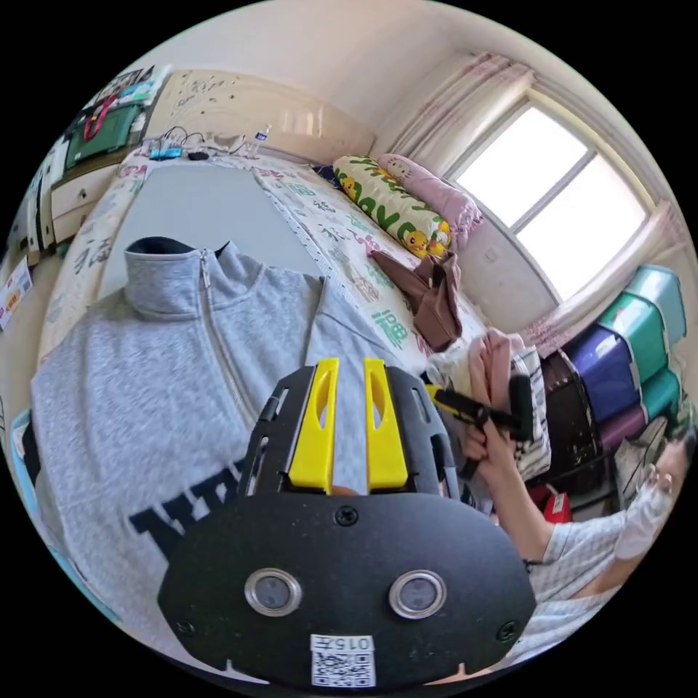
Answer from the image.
Q1. Please tell me the depth of the surface at (351,390) as seen from the camera. A rough figure will do.
A1. 301 millimetres

Q2. From this vantage point, how far off is the surface at (294,409)? A rough figure will do.
A2. 84 millimetres

Q3. From the camera, how far is the surface at (184,425)? A rough figure will do.
A3. 163 millimetres

Q4. The surface at (493,446) or the surface at (350,262): which one is farther away from the camera?
A4. the surface at (350,262)

